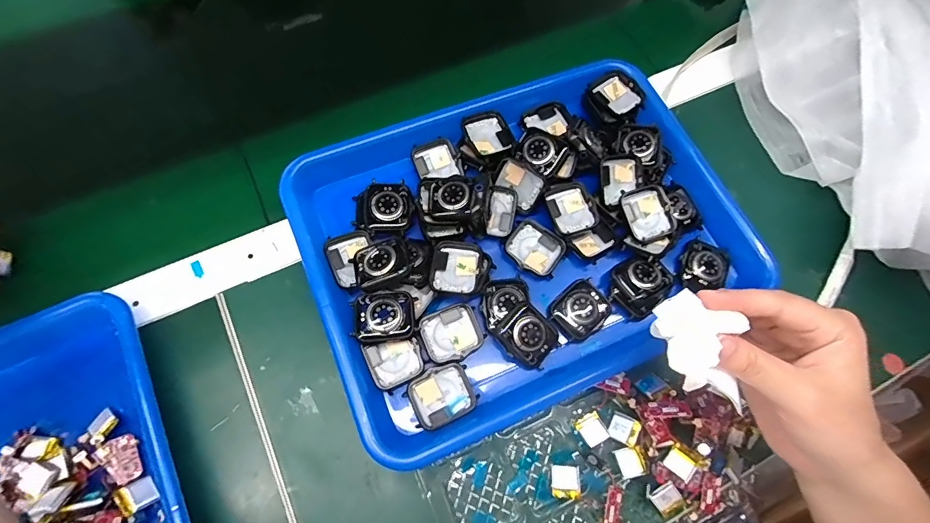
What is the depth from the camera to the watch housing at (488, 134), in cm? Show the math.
Edges: (466, 141), (508, 128)
Real size parallel to the image plane ≈ 3.7 cm
Size in pixels = √((508 - 466)² + (141 - 128)²) = 44 px
Focal length ≈ 450 px
Depth = focal length · real size / size in pixels = 450 · 3.7 / 44 = 37.8 cm
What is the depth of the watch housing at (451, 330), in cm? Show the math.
Edges: (424, 348), (480, 325)
Real size parallel to the image plane ≈ 4.3 cm
Size in pixels = √((480 - 424)² + (348 - 325)²) = 61 px
Depth = focal length · real size / size in pixels = 450 · 4.3 / 61 = 31.7 cm
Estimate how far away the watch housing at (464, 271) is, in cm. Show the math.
Edges: (430, 268), (491, 267)
Real size parallel to the image plane ≈ 4.6 cm
Size in pixels = √((491 - 430)² + (268 - 267)²) = 61 px
Depth = focal length · real size / size in pixels = 450 · 4.6 / 61 = 33.9 cm
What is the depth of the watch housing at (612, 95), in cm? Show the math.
Edges: (599, 80), (633, 119)
Real size parallel to the image plane ≈ 4.6 cm
Size in pixels = √((633 - 599)² + (119 - 80)²) = 52 px
Depth = focal length · real size / size in pixels = 450 · 4.6 / 52 = 39.8 cm
